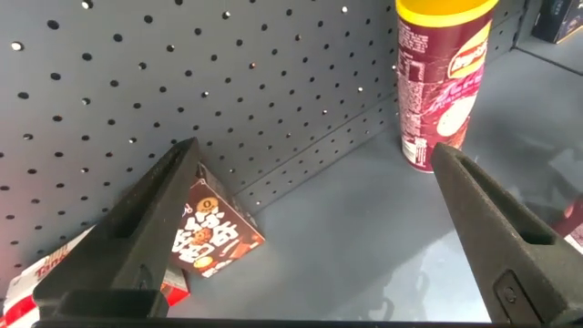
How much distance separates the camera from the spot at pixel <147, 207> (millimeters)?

91 mm.

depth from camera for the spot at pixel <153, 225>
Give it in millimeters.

86 mm.

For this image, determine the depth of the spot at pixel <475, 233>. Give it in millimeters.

96 mm.

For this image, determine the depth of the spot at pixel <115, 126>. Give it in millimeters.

253 mm.

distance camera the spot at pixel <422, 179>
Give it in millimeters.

369 mm.

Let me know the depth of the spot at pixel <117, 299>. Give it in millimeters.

63 mm.

